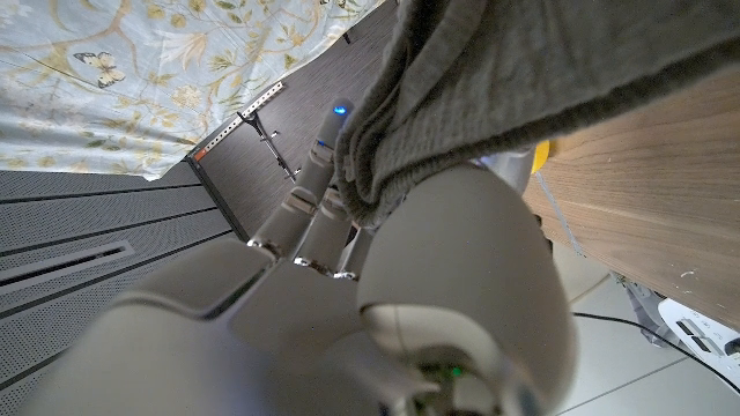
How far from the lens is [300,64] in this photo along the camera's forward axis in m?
0.796

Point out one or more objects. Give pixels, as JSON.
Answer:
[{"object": "shorts", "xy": [508, 69]}]

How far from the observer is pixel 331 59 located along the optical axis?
68.00 inches

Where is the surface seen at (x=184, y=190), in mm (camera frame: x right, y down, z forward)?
(-1315, -172, 1781)

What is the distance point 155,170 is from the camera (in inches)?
31.68

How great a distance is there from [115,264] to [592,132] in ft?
5.787

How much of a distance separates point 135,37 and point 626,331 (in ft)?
6.033

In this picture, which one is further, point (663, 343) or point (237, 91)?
point (663, 343)

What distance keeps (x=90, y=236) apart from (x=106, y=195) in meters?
0.242

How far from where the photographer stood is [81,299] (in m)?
1.060

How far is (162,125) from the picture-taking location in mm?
663

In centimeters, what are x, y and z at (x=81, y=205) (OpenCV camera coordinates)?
(-138.6, -5.2, 121.8)

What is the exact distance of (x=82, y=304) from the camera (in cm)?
105.7

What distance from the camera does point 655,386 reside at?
3.253ft

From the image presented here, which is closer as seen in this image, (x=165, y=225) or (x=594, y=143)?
(x=594, y=143)

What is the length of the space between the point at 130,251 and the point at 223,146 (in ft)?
2.947

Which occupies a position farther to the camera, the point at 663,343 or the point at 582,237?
the point at 663,343

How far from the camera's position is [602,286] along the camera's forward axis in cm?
139.3
